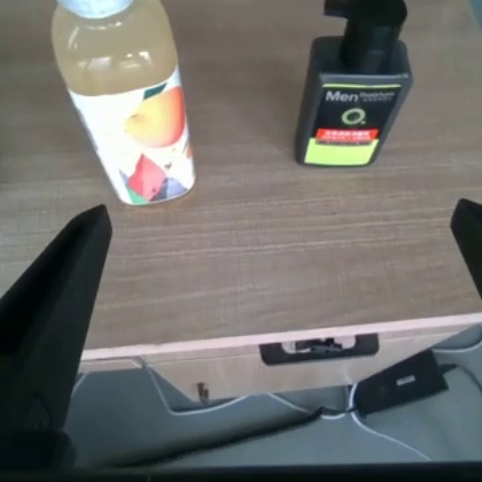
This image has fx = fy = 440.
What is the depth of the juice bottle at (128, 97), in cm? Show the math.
True span ≈ 6.2 cm
Opposite edges: (75, 107), (182, 88)
Span in the image = √((182 - 75)² + (107 - 88)²) = 109 px
Depth = focal length × true span / span in the image = 440 × 6.2 / 109 = 25.0 cm
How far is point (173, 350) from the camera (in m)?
0.304
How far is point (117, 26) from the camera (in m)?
0.217
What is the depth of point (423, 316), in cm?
31.9
